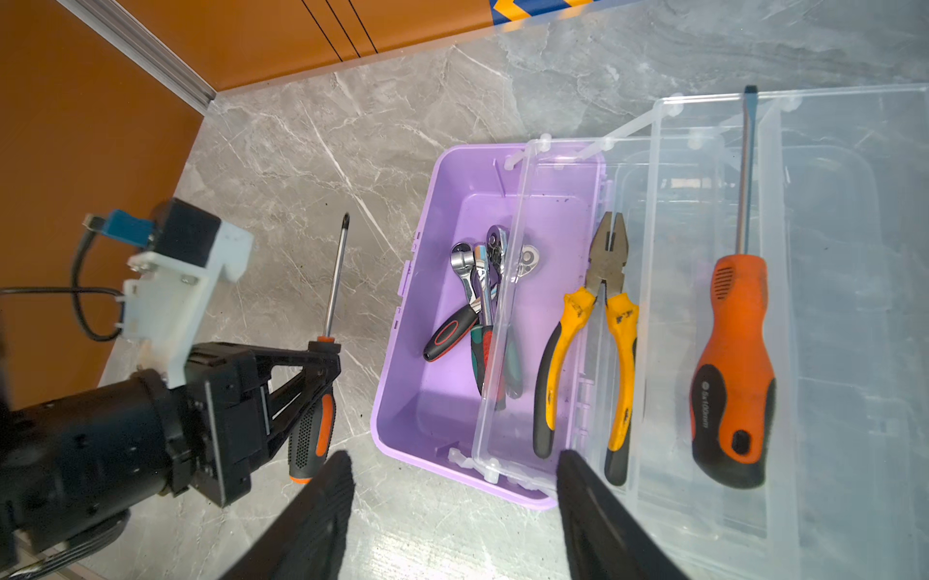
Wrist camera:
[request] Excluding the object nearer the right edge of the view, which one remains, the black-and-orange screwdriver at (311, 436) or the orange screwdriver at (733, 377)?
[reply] the black-and-orange screwdriver
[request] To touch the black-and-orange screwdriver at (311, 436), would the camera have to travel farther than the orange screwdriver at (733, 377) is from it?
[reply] yes
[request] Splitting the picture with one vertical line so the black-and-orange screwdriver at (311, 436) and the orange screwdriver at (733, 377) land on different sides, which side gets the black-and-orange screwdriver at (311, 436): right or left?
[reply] left
